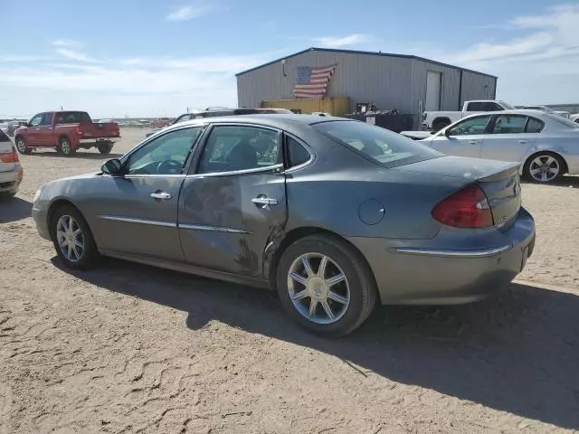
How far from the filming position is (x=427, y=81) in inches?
1071

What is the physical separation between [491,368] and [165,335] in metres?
2.19

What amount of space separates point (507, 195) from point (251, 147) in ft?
6.12

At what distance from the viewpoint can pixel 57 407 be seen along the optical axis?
2.76m

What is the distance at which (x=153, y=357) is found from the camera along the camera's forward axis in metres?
3.28

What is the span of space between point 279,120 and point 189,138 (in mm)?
854

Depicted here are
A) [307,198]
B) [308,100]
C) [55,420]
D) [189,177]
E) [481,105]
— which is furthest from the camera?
[308,100]

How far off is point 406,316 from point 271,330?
1.03m

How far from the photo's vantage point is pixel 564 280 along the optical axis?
14.4 ft

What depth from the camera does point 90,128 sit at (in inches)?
747

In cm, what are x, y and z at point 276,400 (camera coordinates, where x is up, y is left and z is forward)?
(-103, 7, 278)

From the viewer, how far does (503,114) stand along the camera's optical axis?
10086 mm

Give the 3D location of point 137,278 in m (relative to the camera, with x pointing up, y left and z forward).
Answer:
(-0.59, 1.45, 4.77)

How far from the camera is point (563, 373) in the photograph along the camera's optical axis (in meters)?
2.94

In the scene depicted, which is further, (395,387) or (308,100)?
(308,100)

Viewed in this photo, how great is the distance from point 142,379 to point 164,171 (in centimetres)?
187

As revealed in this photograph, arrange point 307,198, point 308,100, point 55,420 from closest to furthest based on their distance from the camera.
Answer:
point 55,420 < point 307,198 < point 308,100

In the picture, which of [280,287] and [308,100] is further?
[308,100]

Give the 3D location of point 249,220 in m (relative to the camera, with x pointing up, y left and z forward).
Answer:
(-0.02, 0.29, 3.64)

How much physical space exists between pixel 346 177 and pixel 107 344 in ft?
6.60

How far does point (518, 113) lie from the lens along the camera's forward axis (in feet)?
32.8

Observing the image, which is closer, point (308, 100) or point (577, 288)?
point (577, 288)

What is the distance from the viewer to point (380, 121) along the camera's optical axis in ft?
73.0
